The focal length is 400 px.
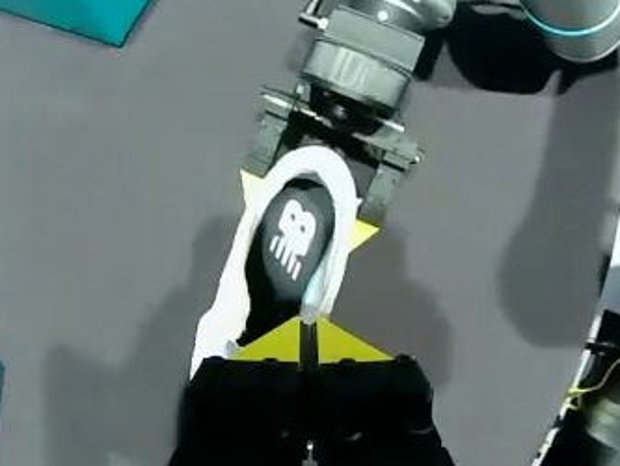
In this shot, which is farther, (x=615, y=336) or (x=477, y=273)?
(x=615, y=336)

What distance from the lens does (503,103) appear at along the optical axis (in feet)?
1.206

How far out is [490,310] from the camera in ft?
1.175

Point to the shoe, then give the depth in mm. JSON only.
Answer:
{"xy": [289, 254], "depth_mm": 322}

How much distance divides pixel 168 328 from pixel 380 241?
0.721 ft

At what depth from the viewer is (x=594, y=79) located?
368 mm

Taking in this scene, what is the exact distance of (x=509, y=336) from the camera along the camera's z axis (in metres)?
0.357

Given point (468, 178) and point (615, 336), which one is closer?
point (468, 178)

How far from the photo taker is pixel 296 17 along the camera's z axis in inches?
14.63

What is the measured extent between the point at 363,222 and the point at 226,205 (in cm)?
13.5

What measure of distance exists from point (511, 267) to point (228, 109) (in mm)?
324

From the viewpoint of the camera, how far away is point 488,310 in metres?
0.358

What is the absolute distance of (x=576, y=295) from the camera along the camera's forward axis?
35.7 cm

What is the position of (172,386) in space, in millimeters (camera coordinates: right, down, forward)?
(-136, 156, 356)

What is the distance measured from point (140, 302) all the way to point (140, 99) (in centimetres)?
20.6

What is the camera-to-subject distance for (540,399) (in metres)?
0.351

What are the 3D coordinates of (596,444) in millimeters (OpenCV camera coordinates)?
(517, 422, 511)
